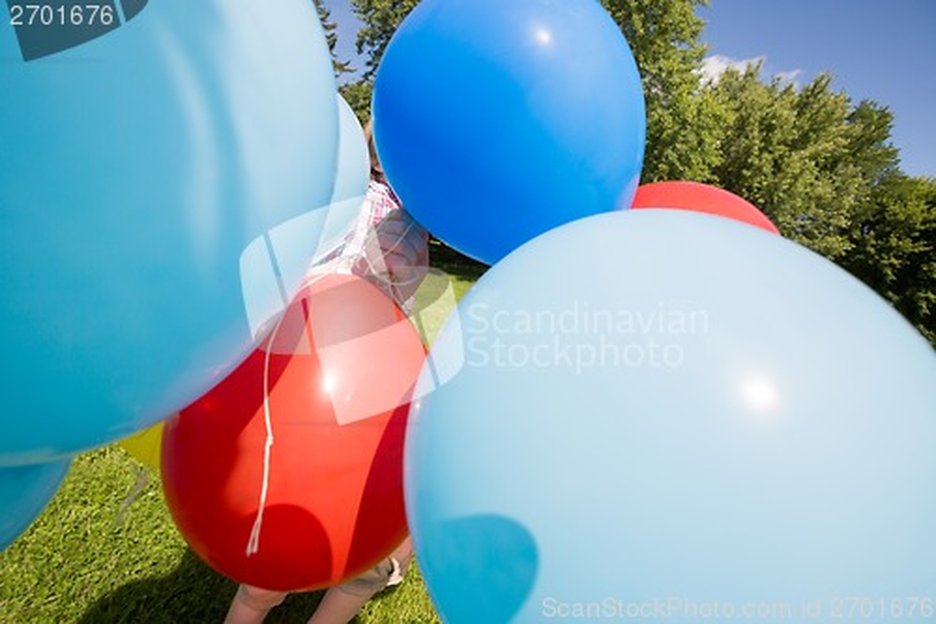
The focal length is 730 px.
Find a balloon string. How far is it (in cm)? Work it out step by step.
Pixel: (270, 437)
Opposite edges: (251, 553), (304, 283)
Size in the image = sqrt((304 - 251)^2 + (553 - 283)^2) = 275 px
Physical size: about 23.6 cm
Distance from the camera = focal length * physical size / size in the image = 730 * 23.6 / 275 = 62.6 cm
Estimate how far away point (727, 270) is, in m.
0.502
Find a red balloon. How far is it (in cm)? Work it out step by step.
Pixel: (311, 445)
Opposite edges: (236, 579), (379, 291)
Size in the image = sqrt((379 - 236)^2 + (579 - 291)^2) = 322 px
Physical size: about 28.6 cm
Distance from the camera = focal length * physical size / size in the image = 730 * 28.6 / 322 = 64.8 cm
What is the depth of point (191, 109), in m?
0.437
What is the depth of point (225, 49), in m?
0.449
